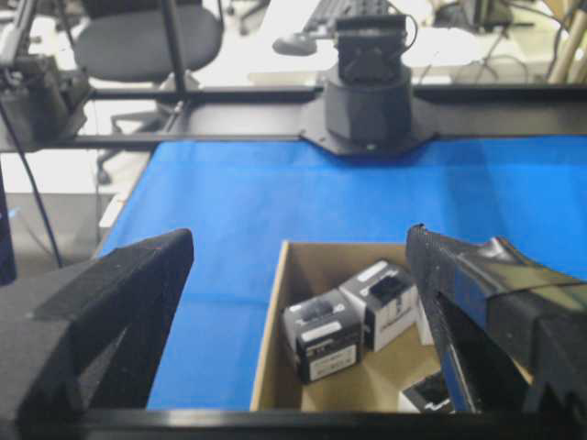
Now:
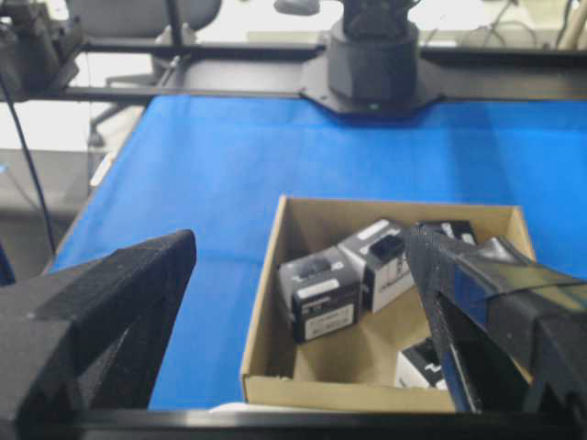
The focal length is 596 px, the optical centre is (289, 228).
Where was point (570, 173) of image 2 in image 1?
[563, 207]
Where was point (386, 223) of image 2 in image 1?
[385, 264]
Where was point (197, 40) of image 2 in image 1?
[199, 86]
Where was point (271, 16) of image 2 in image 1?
[270, 58]
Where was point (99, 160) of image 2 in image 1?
[107, 202]
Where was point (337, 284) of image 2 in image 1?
[339, 326]
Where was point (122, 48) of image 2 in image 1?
[127, 95]
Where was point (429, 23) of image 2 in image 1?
[423, 60]
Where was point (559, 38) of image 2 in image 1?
[550, 71]
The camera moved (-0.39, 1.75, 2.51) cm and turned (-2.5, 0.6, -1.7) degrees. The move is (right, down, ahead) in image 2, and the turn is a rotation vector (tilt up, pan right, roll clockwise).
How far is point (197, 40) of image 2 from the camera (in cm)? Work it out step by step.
Match in image 1: (199, 86)
Lens distortion: small
With the camera's turn undone = (199, 86) rotated by (2.5, -0.6, 1.7) degrees = (196, 55)
Shift in y = 55 - 40 = 15 px
Pixels from centre = 55 - 228 = -173 px
Depth = (focal length * move down - pixels from centre * move ahead) / shift = (596 * 1.75 - (-173) * 2.51) / 15 = (1043 - (-434.23)) / 15 = 1477.23 / 15 = 98.5 cm
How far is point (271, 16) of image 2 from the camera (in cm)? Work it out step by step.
Match in image 1: (270, 58)
Lens distortion: small
With the camera's turn undone = (270, 58) rotated by (2.5, -0.6, 1.7) degrees = (269, 29)
Shift in y = 29 - 16 = 13 px
Pixels from centre = 29 - 228 = -199 px
Depth = (focal length * move down - pixels from centre * move ahead) / shift = (596 * 1.75 - (-199) * 2.51) / 13 = (1043 - (-499.49)) / 13 = 1542.49 / 13 = 118.7 cm
